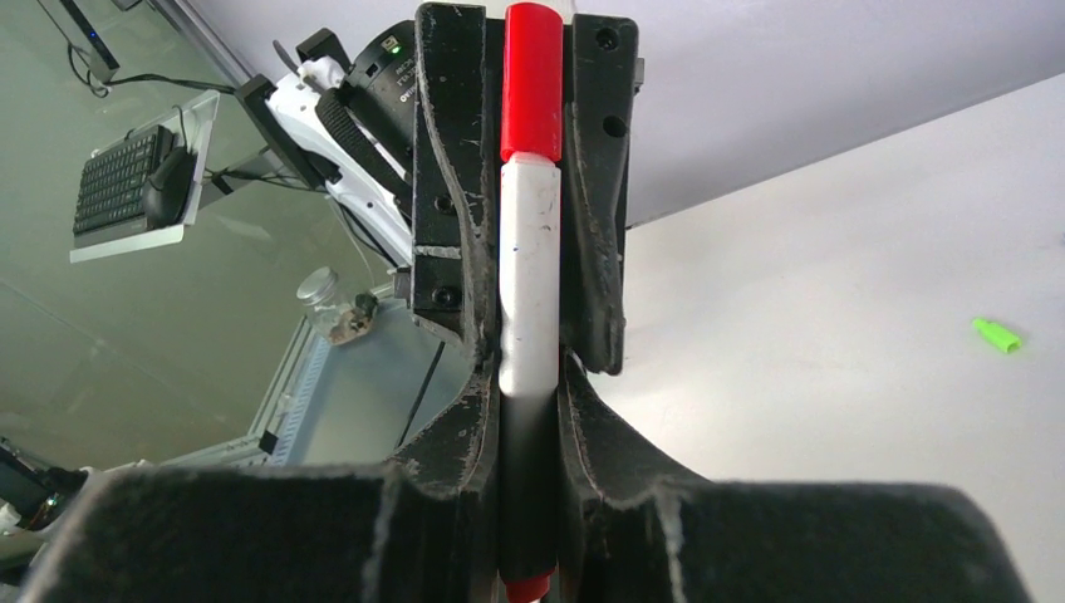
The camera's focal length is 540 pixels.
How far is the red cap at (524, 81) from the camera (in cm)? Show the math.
True size ~ 1.2 cm
Opposite edges: (504, 81), (562, 82)
Apparent size = sqrt((562 - 504)**2 + (82 - 81)**2) = 58 px
Depth = focal length * true size / apparent size = 540 * 1.2 / 58 = 11.2 cm
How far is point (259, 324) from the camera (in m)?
1.497
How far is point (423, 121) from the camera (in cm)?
16.5
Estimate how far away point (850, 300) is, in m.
0.541
